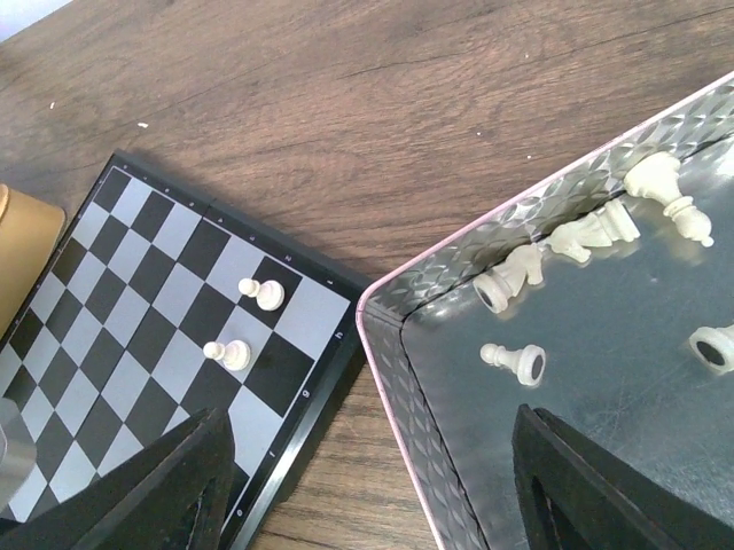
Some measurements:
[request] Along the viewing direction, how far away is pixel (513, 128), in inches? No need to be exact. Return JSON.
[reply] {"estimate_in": 9}
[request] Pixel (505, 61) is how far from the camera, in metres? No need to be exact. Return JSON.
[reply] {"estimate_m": 0.23}
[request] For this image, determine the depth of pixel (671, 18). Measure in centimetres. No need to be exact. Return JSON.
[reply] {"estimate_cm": 20}
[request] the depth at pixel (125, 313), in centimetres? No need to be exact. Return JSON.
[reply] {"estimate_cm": 29}
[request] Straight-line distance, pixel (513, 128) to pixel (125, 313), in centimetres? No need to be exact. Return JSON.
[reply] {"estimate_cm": 26}
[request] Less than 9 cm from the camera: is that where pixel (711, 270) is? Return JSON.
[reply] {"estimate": false}
